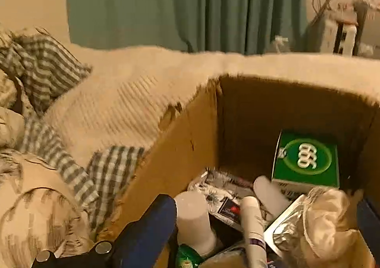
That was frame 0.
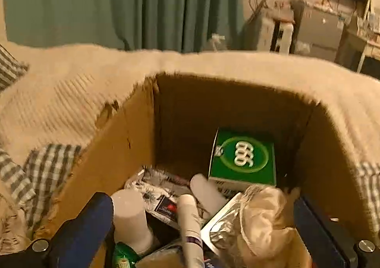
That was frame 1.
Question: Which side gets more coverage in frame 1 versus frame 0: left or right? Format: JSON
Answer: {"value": "right"}

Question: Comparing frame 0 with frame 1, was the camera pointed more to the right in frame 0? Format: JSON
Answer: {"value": "no"}

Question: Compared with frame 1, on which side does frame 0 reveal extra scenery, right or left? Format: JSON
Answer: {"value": "left"}

